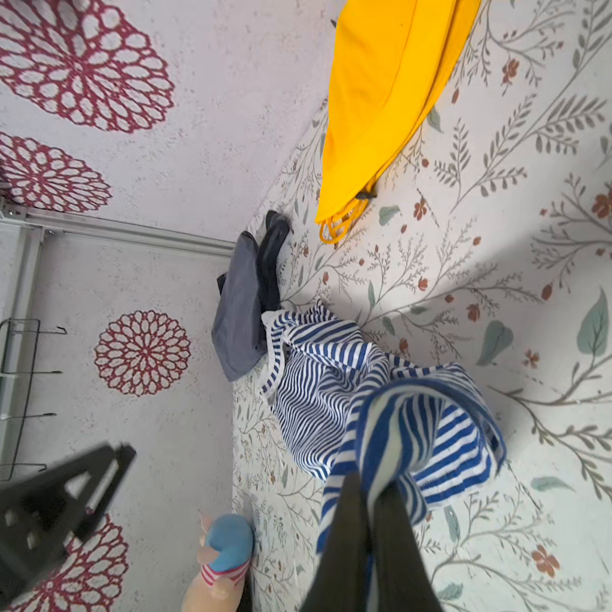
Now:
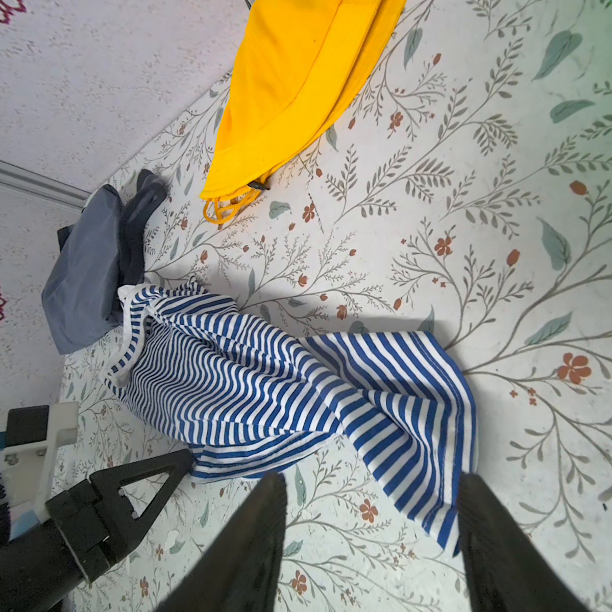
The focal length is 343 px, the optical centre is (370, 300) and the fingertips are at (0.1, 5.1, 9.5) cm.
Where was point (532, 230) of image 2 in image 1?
out of view
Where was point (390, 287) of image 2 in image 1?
[533, 273]
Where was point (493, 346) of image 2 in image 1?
out of view
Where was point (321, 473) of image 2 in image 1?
[474, 505]
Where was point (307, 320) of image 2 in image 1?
[433, 327]
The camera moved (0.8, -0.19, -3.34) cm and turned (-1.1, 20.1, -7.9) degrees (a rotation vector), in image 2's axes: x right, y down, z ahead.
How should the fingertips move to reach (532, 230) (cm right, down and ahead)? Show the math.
Same point in image 1: out of view, so can't triangulate
Depth ≈ 21.1 cm
Right of the camera ≈ 10.0 cm
Down from the camera ≈ -4.0 cm
Offset = (right, down, depth) − fingertips = (10.0, -4.0, 21.1) − (0.1, 5.1, 9.5) = (9.9, -9.1, 11.6) cm
Between the fingers? no
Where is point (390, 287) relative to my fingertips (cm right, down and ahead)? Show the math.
Same point in image 1: (533, 273)
Lens distortion: small
Corrected for the turn = (533, 273) rotated by (1.1, -20.1, 7.9) degrees = (405, 282)
Parallax in x = 405 − 390 = 15 px
Pixels from centre = 405 − 370 = 35 px
Depth = (focal length × move right − pixels from centre × move ahead) / parallax = (343 × 0.8 − 35 × (-3.34)) / 15 = (274.4 − (-116.9)) / 15 = 391.3 / 15 = 26.1 cm
Right of the camera = (x − centre x) × depth / focal length = (390 − 370) × 26.1 / 343 = 1.5 cm
Down from the camera = (y − centre y) × depth / focal length = (287 − 300) × 26.1 / 343 = -1.0 cm
Offset = (right, down, depth) − fingertips = (1.5, -1.0, 26.1) − (0.1, 5.1, 9.5) = (1.4, -6.1, 16.6) cm
Between the fingers? no
